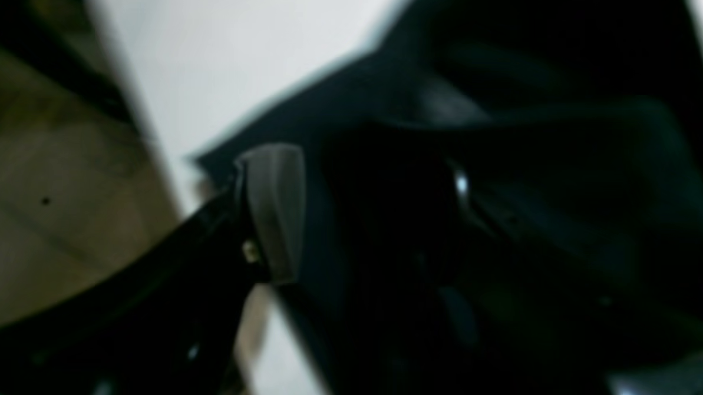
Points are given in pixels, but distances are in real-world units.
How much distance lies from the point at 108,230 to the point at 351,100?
1156 mm

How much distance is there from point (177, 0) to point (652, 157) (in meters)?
0.27

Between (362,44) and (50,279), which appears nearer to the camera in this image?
(362,44)

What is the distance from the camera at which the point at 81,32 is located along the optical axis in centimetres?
105.6

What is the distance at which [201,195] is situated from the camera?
17.6 cm

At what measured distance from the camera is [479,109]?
16.6 cm

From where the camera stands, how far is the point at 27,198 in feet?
3.46

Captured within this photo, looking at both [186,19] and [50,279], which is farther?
[50,279]

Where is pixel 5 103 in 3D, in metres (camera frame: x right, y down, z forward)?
(-1.178, -0.321, 1.104)

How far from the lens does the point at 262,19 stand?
0.19 m

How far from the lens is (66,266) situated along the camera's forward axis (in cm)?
102.0

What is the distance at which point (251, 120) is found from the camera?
17.2 cm

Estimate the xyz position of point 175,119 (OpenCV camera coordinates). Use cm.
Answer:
(-9.9, -4.4, 18.4)

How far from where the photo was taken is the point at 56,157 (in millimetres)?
1069

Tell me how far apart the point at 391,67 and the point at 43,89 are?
145.2 centimetres

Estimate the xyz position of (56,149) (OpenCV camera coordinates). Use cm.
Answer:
(-96.6, -15.9, 107.3)

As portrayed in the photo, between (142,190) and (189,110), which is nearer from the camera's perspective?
(189,110)

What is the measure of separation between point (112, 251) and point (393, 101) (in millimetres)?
1161

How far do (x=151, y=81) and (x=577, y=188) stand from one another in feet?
0.78

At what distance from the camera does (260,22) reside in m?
0.19

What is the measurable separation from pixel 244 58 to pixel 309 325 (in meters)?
0.15
